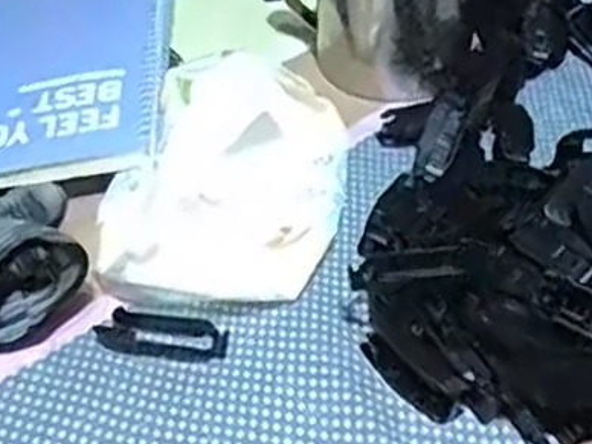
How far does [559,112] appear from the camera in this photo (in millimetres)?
503

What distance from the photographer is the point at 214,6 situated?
709mm

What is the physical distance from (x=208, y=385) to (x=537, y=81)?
26.7 cm

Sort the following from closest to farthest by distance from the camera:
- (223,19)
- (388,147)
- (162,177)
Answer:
(162,177) → (388,147) → (223,19)

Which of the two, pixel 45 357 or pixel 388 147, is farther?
pixel 388 147

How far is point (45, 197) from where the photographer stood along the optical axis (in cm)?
44.5

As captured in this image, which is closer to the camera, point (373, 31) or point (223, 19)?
point (373, 31)

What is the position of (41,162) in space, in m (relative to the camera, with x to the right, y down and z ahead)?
(-0.131, -0.031, 0.457)

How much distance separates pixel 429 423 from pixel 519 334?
0.048 meters

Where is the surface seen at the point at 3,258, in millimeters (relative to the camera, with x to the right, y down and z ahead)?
(-124, 16, 376)

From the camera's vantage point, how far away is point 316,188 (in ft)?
1.445

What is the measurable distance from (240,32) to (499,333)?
431mm

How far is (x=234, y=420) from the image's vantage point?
0.361 metres

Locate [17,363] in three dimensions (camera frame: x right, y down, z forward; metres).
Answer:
(-0.120, 0.061, 0.383)

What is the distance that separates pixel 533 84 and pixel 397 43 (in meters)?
0.079

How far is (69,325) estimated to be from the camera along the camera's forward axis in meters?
0.397

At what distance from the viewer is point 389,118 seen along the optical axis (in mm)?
482

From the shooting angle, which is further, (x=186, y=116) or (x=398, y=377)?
(x=186, y=116)

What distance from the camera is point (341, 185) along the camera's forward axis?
449 mm

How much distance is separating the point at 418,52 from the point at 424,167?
10.6 cm

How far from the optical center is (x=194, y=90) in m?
0.472

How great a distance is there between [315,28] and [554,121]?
0.152 meters

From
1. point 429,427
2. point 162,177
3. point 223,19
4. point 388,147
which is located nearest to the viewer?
point 429,427
